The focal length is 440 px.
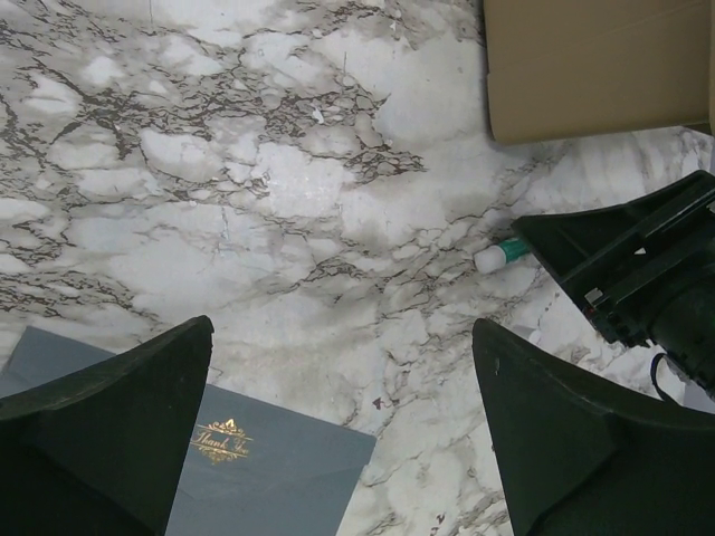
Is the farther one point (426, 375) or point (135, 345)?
point (426, 375)

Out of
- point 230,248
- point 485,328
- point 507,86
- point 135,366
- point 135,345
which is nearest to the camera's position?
point 135,366

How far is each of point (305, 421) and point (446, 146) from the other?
0.715 ft

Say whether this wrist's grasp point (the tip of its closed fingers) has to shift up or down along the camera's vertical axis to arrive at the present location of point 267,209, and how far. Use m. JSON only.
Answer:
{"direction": "up", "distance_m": 0.055}

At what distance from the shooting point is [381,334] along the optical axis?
30.8 cm

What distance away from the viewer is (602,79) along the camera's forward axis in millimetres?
258

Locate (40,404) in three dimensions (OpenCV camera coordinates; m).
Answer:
(-0.057, 0.023, 0.077)

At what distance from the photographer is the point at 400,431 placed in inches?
12.92

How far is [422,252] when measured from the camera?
0.32 metres

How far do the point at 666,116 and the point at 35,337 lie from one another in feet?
1.10

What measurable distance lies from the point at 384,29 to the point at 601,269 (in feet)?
0.68

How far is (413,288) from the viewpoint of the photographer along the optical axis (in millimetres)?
321

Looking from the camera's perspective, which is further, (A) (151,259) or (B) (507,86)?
(B) (507,86)

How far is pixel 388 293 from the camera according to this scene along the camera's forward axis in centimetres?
30.7

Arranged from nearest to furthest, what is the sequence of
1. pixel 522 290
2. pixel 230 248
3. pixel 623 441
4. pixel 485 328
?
pixel 623 441, pixel 485 328, pixel 230 248, pixel 522 290

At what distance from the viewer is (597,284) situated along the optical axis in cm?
27.5

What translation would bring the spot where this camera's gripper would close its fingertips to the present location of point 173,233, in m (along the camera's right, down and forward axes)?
(-0.089, -0.039, 0.073)

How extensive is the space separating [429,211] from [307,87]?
0.12 m

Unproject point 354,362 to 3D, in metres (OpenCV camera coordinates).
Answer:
(-0.004, 0.060, 0.296)

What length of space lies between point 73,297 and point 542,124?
30.0 cm

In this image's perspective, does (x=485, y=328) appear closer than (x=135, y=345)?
Yes

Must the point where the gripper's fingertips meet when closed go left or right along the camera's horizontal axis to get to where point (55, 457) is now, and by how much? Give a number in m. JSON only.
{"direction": "left", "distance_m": 0.045}

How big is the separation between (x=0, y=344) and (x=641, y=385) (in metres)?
0.66

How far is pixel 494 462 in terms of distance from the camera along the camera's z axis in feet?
1.31

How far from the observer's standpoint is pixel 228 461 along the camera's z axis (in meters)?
0.25

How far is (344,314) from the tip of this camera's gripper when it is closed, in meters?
0.14

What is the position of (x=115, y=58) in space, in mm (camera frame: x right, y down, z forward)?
(-114, -99, 200)
